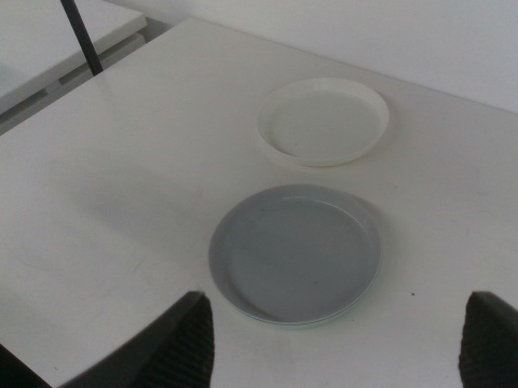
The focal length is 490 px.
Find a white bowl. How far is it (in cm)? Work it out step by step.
Pixel: (324, 121)
Endpoints: (257, 122), (389, 122)
Span in pixels = 389 - 257 = 132 px
Actual span ≈ 18.0 cm
Distance from the camera = focal length · actual span / span in pixels = 490 · 18.0 / 132 = 66.8 cm
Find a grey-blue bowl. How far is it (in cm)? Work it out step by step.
Pixel: (294, 253)
Endpoints: (208, 254), (381, 254)
Span in pixels = 381 - 208 = 173 px
Actual span ≈ 18.5 cm
Distance from the camera = focal length · actual span / span in pixels = 490 · 18.5 / 173 = 52.4 cm
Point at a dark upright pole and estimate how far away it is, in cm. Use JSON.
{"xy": [81, 33], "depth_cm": 75.8}
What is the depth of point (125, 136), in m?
0.70
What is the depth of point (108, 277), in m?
0.54
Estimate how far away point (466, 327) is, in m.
0.11
